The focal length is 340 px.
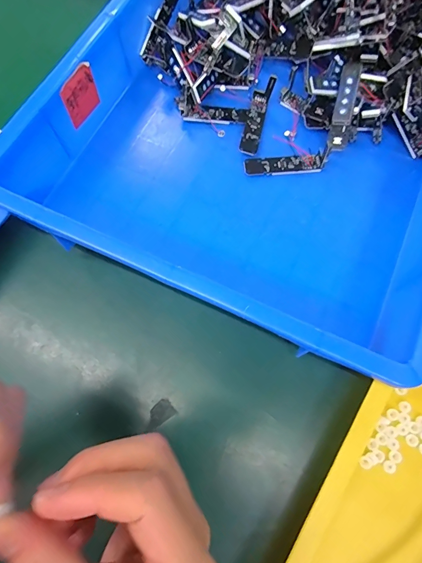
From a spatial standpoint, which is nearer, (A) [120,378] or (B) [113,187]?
(A) [120,378]

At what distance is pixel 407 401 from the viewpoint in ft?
0.90

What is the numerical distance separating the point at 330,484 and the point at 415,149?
324mm

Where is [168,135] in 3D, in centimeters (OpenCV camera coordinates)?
(-4.6, -15.8, 37.0)

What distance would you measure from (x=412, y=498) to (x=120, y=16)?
0.49 metres

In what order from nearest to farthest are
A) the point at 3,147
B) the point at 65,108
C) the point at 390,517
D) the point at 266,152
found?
1. the point at 390,517
2. the point at 3,147
3. the point at 65,108
4. the point at 266,152

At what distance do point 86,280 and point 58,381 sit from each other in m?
0.09

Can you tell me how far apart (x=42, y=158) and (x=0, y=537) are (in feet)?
0.95

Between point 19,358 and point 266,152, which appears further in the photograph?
point 266,152

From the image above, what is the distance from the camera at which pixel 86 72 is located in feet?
1.05

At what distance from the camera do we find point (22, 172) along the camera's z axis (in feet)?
0.97

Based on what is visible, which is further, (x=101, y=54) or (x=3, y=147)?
(x=101, y=54)

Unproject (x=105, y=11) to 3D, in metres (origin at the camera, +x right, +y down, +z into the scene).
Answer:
(-0.100, -0.257, 0.329)

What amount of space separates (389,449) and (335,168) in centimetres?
25.8

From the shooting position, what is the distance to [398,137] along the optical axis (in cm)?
35.7

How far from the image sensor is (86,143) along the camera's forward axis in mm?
359

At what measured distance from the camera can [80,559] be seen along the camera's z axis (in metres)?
0.13

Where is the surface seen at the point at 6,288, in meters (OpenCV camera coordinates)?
(-0.189, 0.006, 0.316)

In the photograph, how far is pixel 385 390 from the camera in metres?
0.25

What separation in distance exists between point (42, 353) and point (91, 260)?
93 mm

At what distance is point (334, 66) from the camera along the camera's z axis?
362mm

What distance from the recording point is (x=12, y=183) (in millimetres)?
289

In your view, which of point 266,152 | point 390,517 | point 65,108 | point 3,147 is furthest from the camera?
point 266,152
